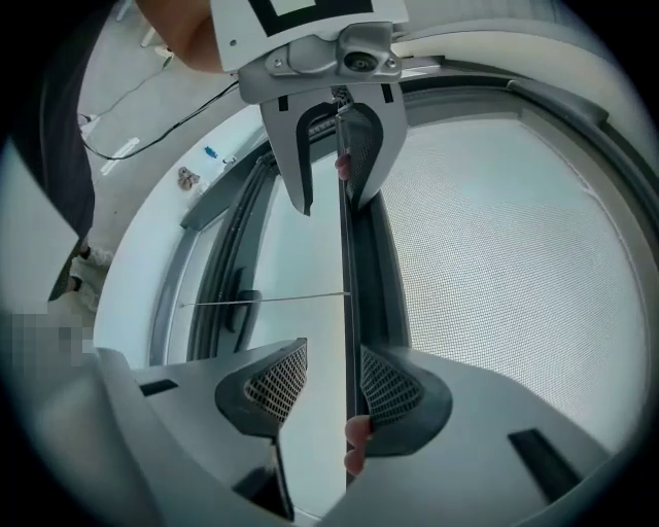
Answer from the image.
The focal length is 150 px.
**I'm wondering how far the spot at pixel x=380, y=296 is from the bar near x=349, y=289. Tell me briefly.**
About 2.4 cm.

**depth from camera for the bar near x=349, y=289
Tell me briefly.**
About 12.0 cm from the camera.

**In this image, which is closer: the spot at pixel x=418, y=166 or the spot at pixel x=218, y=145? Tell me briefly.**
Pretty sure it's the spot at pixel x=418, y=166.

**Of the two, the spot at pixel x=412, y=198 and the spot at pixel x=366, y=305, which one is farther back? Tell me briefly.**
The spot at pixel x=412, y=198, by depth.

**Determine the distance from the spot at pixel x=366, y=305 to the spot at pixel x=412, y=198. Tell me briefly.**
Approximately 19.3 cm.

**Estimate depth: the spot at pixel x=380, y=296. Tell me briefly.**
Maybe 11.3 cm.

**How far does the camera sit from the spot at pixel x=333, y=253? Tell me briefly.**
It's roughly 23.5 cm from the lens.

